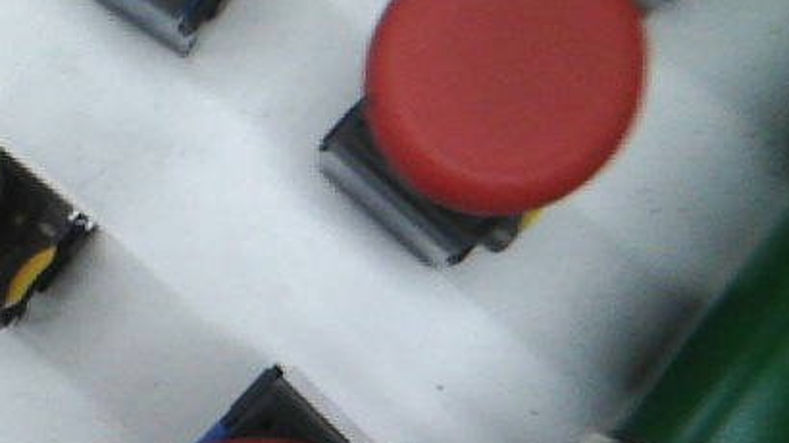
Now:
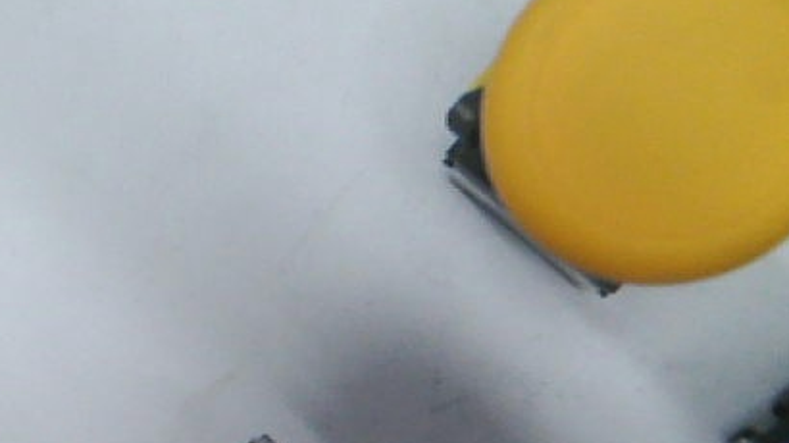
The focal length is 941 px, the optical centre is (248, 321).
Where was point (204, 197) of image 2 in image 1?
out of view
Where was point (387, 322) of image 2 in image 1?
[29, 111]
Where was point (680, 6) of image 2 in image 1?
out of view
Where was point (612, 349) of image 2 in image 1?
[220, 107]
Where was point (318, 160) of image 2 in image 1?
out of view
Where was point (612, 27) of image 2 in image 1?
out of view
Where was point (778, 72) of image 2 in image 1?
out of view
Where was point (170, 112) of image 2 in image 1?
out of view
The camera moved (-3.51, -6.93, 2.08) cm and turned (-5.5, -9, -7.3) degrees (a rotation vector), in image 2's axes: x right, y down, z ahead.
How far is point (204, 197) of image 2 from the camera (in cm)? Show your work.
Match in image 1: out of view, so can't triangulate
Depth by eye ≈ 19.0 cm
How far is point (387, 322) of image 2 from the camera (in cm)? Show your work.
Match in image 1: (29, 111)
Lens distortion: small
Without the rotation = (29, 111) rotated by (5.5, 9, 7.3) degrees = (211, 2)
Shift in y = 2 − 322 = -320 px
Pixels from centre = 2 − 321 = -319 px
Depth = (focal length × move down − pixels from centre × move ahead) / shift = (941 × (-6.93) − (-319) × 2.08) / (-320) = (-6521.13 − (-663.52)) / (-320) = -5857.61 / (-320) = 18.3 cm
